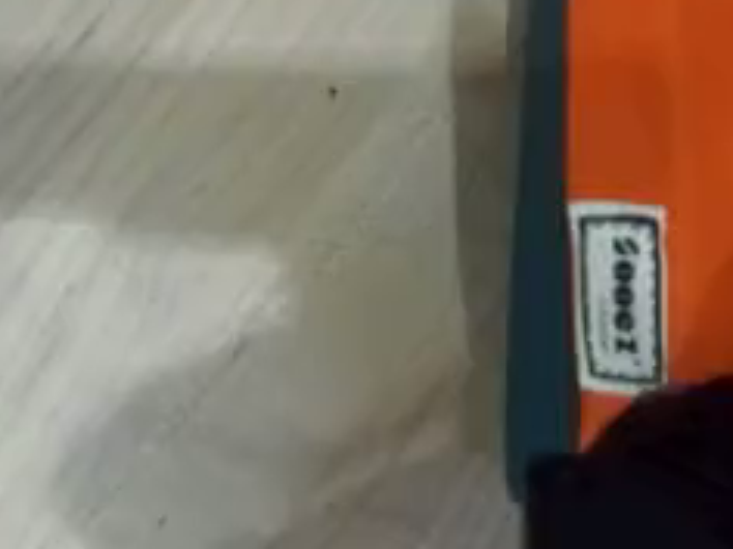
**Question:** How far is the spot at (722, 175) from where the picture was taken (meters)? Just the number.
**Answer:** 0.182

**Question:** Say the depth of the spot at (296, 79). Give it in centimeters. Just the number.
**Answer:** 24.5

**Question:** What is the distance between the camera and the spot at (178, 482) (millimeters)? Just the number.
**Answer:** 241

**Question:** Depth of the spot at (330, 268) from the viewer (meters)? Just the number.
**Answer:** 0.246

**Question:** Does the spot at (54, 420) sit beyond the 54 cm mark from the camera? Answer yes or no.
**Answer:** no

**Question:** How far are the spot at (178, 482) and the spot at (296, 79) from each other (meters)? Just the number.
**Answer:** 0.088

